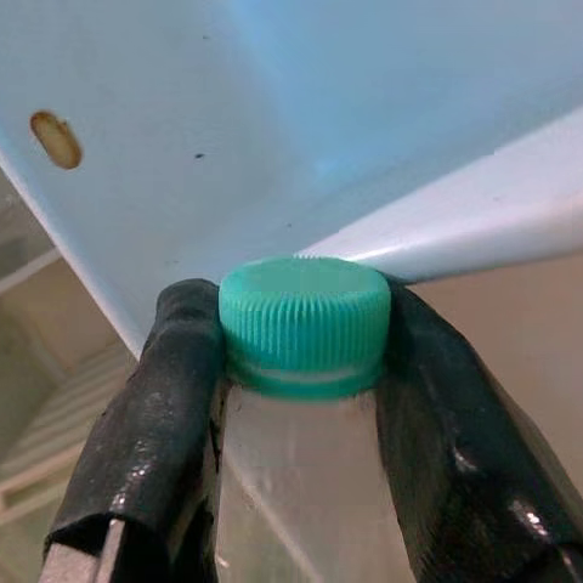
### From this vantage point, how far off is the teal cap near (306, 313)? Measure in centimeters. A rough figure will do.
around 7 cm

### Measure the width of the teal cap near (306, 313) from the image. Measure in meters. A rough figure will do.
around 0.03 m

